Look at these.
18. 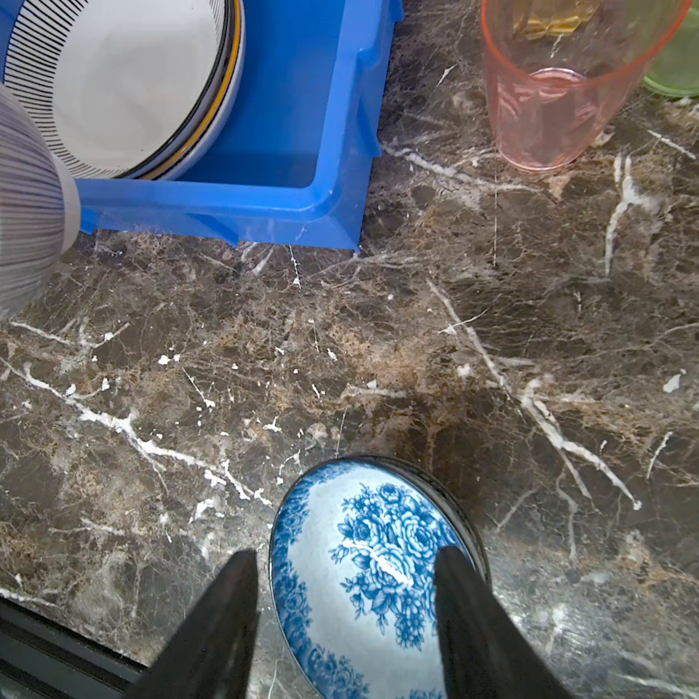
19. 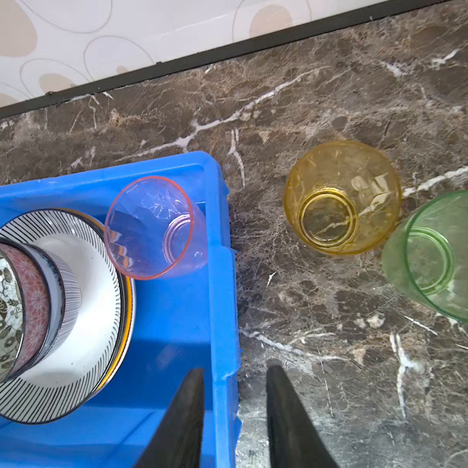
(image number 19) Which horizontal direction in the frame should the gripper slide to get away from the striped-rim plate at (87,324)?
right

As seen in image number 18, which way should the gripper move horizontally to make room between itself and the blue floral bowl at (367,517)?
left

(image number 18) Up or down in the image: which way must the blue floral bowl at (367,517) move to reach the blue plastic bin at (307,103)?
up

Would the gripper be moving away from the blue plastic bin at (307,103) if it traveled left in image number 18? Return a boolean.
False

